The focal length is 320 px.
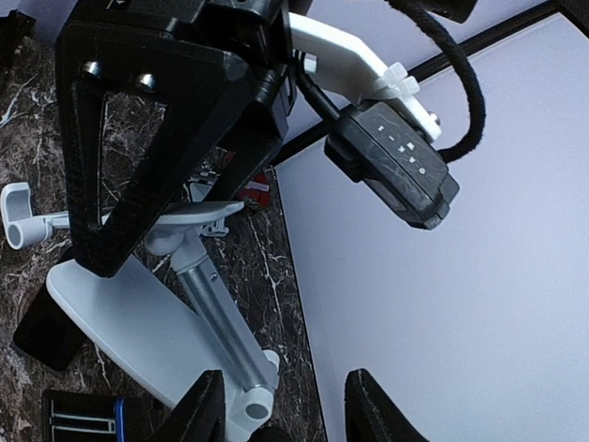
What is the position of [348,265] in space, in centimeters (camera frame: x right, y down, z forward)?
(12.4, 10.1, 72.2)

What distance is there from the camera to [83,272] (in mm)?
117

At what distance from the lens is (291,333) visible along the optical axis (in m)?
0.662

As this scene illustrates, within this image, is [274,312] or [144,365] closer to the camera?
[144,365]

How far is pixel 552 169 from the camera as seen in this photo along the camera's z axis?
49.9 centimetres

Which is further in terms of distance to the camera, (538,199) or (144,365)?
(538,199)

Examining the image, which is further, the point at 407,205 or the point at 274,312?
the point at 274,312

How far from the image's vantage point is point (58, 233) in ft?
1.118

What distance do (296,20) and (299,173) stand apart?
78.4 centimetres

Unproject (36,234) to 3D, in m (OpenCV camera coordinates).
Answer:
(-0.110, 0.006, 0.106)

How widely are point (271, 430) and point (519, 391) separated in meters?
0.465

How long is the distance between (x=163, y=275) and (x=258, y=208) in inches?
12.57

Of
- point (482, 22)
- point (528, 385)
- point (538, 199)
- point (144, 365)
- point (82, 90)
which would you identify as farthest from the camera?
point (482, 22)

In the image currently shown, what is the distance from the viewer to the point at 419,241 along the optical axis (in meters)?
0.644

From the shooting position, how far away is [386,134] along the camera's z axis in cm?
10.8

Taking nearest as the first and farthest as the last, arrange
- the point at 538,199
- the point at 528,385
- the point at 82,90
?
the point at 82,90, the point at 528,385, the point at 538,199

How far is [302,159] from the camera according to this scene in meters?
0.885

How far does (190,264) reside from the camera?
0.392 ft

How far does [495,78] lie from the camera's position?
60.4 cm

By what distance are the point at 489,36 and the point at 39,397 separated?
1.069 metres

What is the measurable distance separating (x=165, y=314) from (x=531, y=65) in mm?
851

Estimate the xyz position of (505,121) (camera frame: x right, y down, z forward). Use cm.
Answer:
(46.3, -21.8, 57.8)

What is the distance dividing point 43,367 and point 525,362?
0.747 meters
